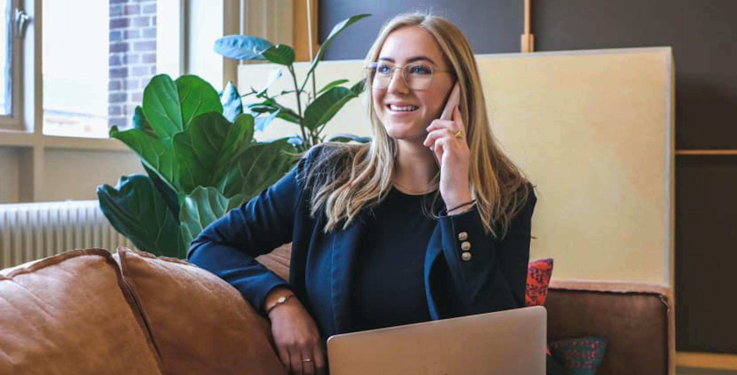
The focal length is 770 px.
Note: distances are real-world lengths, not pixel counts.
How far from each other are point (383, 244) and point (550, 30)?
320 centimetres

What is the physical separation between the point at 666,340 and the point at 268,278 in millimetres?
1129

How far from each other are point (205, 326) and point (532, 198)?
810 mm

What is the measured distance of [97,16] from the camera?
13.0 ft

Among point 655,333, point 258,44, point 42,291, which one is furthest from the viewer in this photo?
point 258,44

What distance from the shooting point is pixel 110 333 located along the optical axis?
3.18ft

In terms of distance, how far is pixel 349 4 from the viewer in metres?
4.79

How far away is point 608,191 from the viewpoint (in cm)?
305

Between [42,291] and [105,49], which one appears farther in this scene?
[105,49]

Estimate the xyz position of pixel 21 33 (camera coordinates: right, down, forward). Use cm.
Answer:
(-146, -65, 323)

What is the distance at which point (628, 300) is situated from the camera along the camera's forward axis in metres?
2.02

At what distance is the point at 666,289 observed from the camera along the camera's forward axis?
2.04 m

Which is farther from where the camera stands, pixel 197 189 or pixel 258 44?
pixel 258 44

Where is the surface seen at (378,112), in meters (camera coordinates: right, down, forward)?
(0.02, -0.16, 1.62)

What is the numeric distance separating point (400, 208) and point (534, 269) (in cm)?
54

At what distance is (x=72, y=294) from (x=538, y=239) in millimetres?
2485

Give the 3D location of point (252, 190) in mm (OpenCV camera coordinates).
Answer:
(-344, 10, 2265)

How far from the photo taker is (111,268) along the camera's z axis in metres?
1.08

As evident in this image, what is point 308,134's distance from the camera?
309 centimetres

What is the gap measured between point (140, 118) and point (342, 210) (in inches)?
43.5

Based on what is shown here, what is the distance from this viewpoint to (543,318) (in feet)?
3.74

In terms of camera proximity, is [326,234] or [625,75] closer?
[326,234]

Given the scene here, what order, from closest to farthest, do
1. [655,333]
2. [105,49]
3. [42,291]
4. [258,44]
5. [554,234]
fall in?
[42,291] < [655,333] < [258,44] < [554,234] < [105,49]
